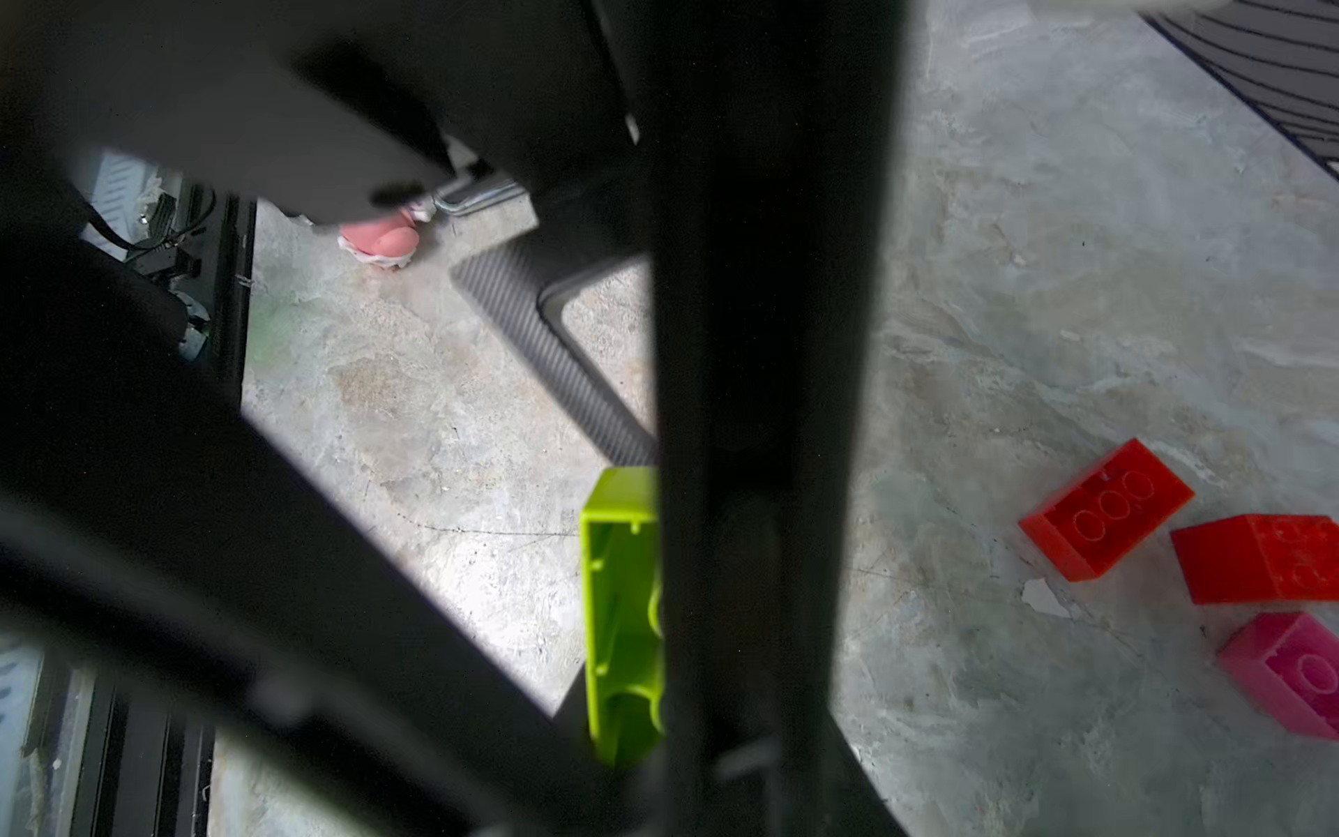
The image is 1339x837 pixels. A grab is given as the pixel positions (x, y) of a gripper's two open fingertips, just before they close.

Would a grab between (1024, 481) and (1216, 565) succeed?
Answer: No

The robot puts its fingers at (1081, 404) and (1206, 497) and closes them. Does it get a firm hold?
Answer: No

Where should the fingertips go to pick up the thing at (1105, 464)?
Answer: [[1047, 462], [1144, 562]]

